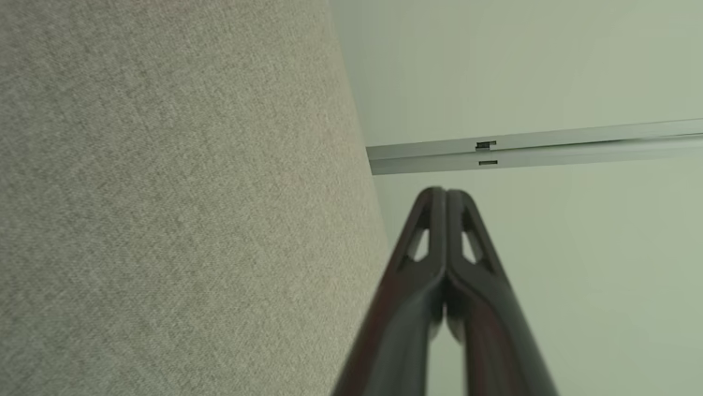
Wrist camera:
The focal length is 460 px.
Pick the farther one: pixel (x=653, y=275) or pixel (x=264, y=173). pixel (x=653, y=275)
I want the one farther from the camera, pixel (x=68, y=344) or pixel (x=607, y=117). pixel (x=607, y=117)
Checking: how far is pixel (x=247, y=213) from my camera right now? 0.232 m
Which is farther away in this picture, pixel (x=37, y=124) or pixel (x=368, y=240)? pixel (x=368, y=240)
